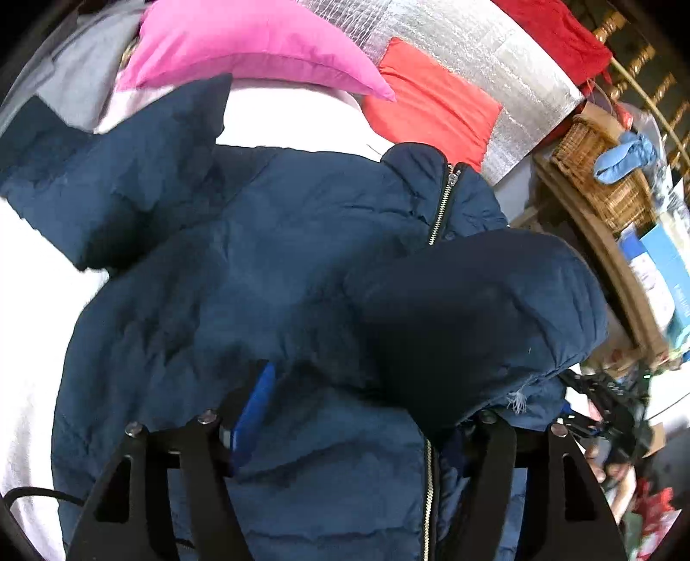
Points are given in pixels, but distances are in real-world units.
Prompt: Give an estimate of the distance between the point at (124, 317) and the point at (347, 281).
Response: That's roughly 13.7 cm.

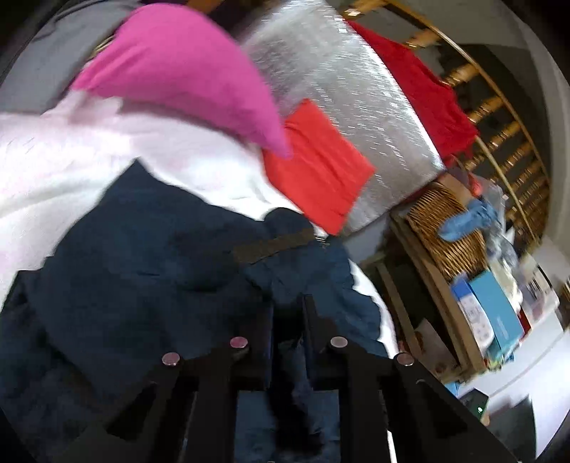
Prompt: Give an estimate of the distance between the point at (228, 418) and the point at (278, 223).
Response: That's roughly 24.0 cm.

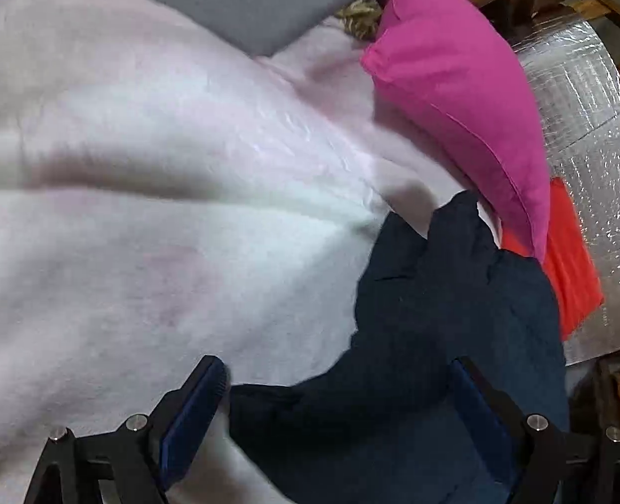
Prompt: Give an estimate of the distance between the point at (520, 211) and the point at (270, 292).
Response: That's roughly 33.3 cm.

